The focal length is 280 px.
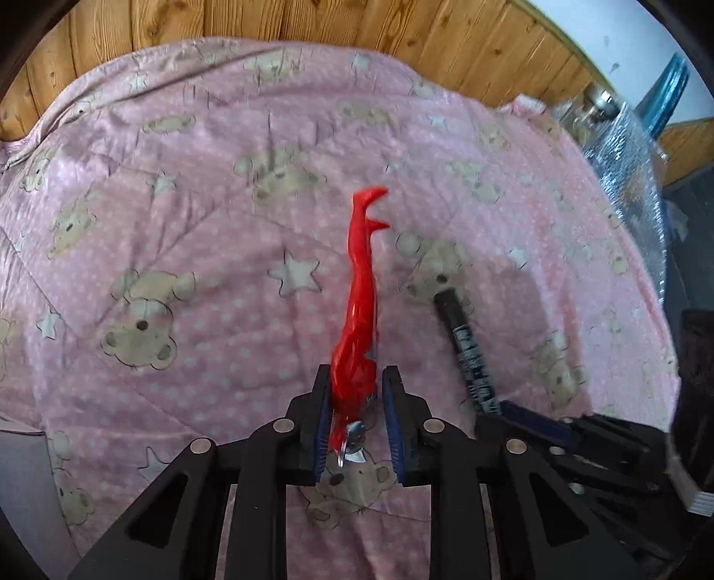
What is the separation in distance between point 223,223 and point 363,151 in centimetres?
12.4

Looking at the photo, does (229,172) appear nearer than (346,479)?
No

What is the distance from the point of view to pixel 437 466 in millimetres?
62

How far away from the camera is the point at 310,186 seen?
0.556 feet

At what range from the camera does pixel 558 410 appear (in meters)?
0.150

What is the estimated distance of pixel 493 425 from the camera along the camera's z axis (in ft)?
0.393

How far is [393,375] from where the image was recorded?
0.109 metres

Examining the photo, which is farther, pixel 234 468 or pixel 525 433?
pixel 525 433

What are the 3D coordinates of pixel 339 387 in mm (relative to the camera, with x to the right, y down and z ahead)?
(-7, 32, 101)

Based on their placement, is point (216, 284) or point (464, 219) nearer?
point (216, 284)

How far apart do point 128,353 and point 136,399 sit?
25 mm

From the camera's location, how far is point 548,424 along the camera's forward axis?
110 millimetres

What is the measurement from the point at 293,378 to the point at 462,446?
0.269 ft

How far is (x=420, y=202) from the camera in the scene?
0.188 metres

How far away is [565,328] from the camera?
0.178m

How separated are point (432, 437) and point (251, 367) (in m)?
0.087

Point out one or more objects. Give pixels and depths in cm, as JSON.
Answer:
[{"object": "pink quilt", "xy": [188, 214], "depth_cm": 14.1}]

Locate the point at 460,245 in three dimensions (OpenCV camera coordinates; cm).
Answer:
(7.3, -4.1, 18.2)
